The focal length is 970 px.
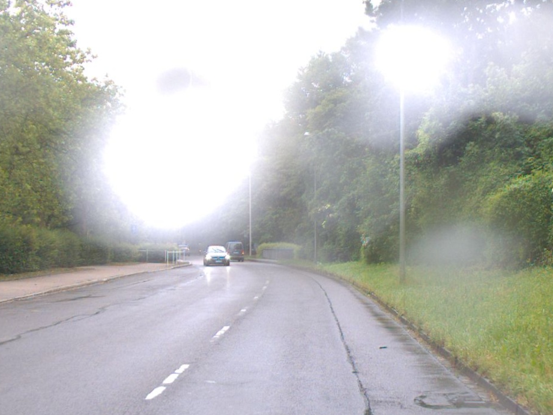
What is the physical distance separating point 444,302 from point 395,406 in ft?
35.4

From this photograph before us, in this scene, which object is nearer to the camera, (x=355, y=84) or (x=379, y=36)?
(x=379, y=36)

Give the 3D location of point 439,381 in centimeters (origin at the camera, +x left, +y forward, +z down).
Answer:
(-188, 1104, 192)

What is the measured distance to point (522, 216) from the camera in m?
28.2

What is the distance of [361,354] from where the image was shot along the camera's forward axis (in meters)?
14.0

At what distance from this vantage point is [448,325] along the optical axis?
15.3m

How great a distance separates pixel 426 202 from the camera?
4109 cm

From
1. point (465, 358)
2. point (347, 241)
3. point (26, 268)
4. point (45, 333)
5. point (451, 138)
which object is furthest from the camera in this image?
point (347, 241)

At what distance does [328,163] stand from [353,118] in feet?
10.9

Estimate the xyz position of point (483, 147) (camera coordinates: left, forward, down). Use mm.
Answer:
(-8628, 39941, -2390)

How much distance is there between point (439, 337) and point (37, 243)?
37.3m

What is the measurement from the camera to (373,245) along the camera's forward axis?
5159 centimetres

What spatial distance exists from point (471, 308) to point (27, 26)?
86.1ft

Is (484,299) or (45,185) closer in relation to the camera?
(484,299)

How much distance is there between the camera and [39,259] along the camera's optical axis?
51.0 meters

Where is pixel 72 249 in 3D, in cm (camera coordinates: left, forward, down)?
(1190, 5766, 236)

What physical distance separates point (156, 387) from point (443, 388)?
3.11 metres

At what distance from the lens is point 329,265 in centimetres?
5766

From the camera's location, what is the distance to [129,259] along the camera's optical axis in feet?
238

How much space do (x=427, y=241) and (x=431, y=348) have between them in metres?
28.4

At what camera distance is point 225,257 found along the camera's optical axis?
7384 cm

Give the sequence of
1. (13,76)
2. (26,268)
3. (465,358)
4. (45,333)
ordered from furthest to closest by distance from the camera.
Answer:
(26,268)
(13,76)
(45,333)
(465,358)
